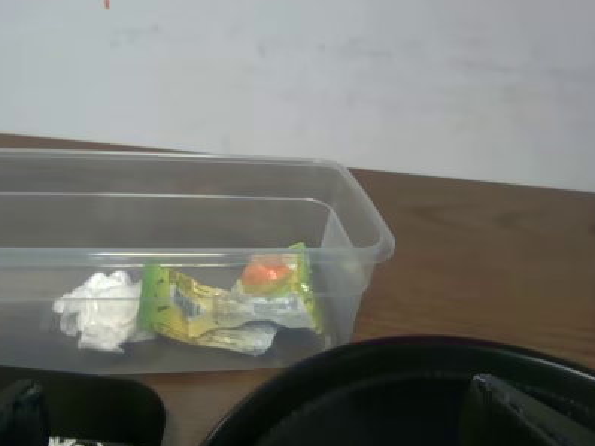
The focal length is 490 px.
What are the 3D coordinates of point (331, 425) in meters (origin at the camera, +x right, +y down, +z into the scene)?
(0.020, 0.120, 0.286)

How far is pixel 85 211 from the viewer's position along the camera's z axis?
1.254 feet

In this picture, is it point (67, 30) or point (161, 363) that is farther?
point (67, 30)

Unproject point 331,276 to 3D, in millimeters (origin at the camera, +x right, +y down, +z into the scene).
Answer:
(19, 32, 285)

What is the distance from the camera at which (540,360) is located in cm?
33.4

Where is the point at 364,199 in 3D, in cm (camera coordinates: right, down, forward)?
(4.4, -1.6, 33.1)

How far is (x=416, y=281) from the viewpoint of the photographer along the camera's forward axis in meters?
0.431

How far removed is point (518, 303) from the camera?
425mm

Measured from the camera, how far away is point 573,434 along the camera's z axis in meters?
0.071

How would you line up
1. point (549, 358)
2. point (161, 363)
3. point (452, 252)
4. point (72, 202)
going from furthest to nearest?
point (452, 252) > point (72, 202) > point (549, 358) > point (161, 363)

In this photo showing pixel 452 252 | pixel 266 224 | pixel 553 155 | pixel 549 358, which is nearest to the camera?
pixel 549 358

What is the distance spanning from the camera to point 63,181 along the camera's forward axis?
36.4cm

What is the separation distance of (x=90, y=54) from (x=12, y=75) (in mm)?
104

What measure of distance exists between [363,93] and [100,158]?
32.7cm

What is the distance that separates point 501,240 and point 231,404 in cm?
34.8

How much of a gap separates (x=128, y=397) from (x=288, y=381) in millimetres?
96

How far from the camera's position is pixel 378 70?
56.3 cm

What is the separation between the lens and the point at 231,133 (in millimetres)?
593

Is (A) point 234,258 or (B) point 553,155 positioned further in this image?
(B) point 553,155

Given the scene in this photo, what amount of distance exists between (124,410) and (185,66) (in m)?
0.415

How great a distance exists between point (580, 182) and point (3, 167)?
2.144 feet

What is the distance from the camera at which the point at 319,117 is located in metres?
0.586

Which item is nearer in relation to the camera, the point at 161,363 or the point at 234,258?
the point at 234,258
